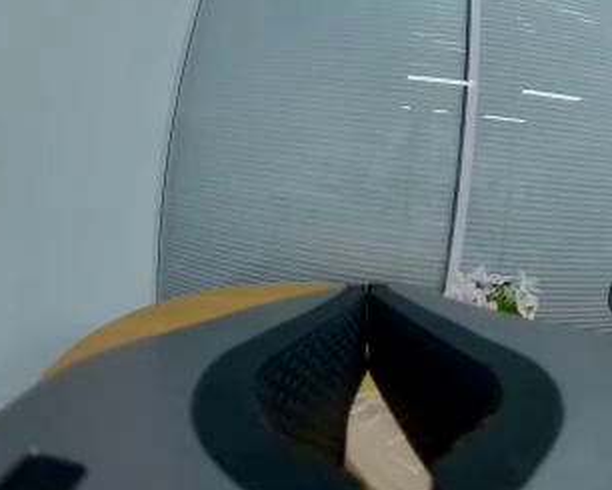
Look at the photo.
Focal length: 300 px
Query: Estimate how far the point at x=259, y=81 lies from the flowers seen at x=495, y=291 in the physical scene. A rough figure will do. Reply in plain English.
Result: The 3D distance between the flowers seen at x=495, y=291 and the point at x=259, y=81 comes to 938 mm.
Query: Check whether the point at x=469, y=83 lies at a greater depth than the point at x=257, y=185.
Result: Nope.
